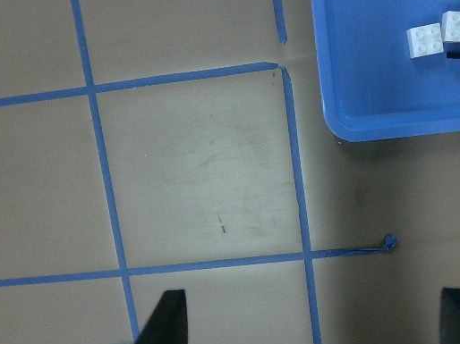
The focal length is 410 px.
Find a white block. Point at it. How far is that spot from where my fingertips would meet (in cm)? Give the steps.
Where the fingertips would meet: pixel (315, 293), depth ≈ 16.0 cm
White block: pixel (425, 39), depth ≈ 45.7 cm
Ahead = object depth - fingertip depth = 45.7 - 16.0 = 29.7 cm
Right of the fingertips ≈ 14.4 cm
Down from the fingertips ≈ -17.3 cm
Straight-line distance = sqrt(ahead^2 + right^2 + down^2) = sqrt(29.7^2 + 14.4^2 + (-17.3)^2) = 37.3 cm
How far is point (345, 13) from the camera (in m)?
0.477
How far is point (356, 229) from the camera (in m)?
0.514
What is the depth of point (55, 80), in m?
0.513
